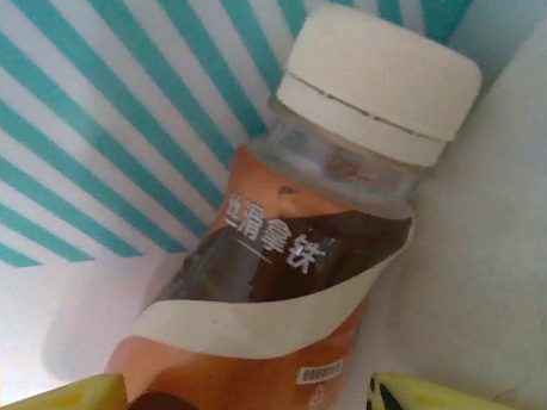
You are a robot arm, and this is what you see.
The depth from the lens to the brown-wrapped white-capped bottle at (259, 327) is 8 centimetres.
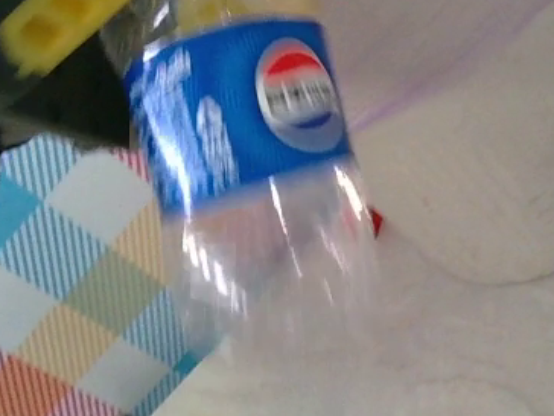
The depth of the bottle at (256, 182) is 15 centimetres.
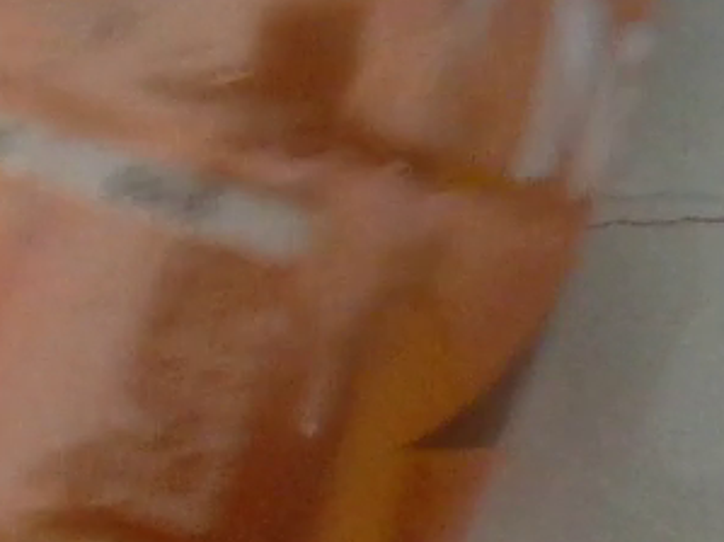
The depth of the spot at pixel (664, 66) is 10 centimetres.
